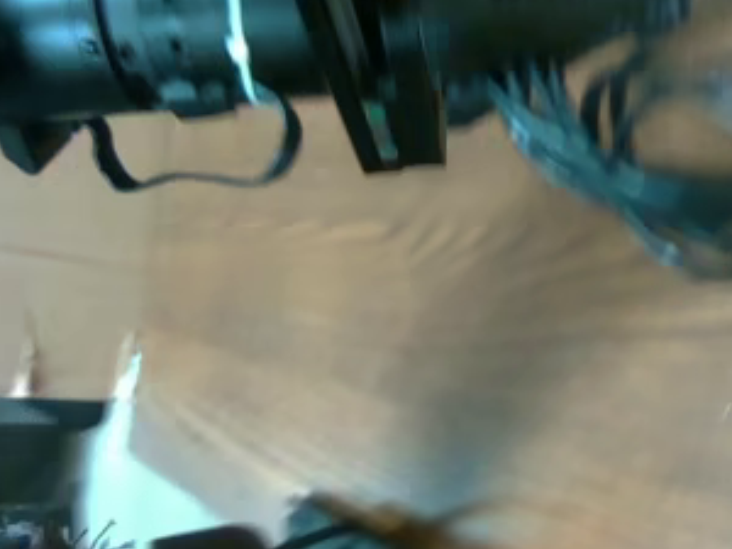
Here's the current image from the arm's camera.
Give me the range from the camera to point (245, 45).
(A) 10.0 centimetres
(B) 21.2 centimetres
B
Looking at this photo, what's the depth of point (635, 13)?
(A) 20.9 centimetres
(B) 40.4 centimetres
A
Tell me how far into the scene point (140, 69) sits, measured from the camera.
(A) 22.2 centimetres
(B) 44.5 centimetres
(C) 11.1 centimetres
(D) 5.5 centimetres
A
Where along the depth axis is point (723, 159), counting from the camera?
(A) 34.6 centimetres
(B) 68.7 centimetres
A
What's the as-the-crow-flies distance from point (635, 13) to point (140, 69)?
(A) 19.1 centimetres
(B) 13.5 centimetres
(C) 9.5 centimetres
B
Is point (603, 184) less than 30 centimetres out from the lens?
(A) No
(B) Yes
B
